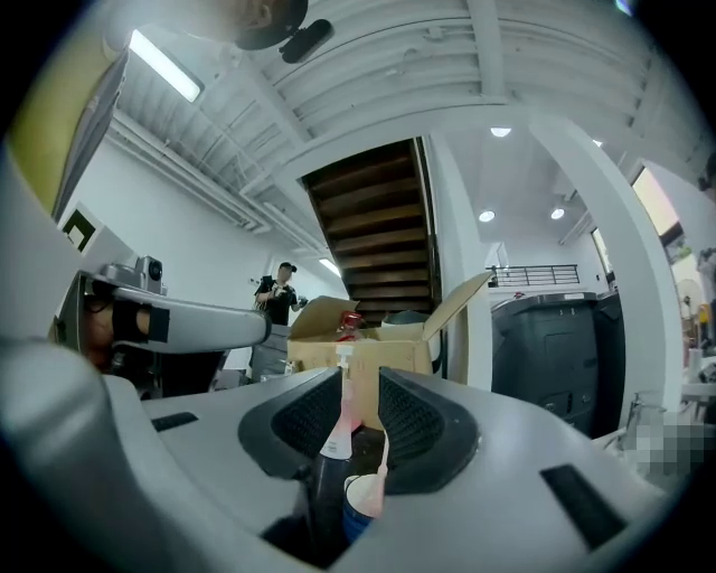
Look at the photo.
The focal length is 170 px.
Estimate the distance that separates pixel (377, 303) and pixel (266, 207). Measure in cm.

Just about 213.2 cm.

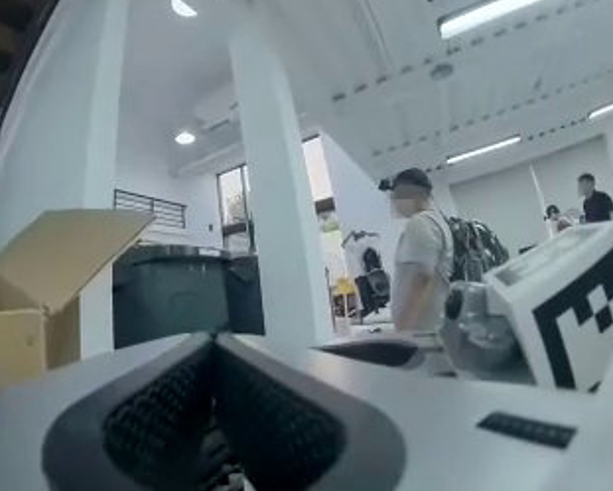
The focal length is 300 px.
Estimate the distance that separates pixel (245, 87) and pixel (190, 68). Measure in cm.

Just about 400.1 cm.

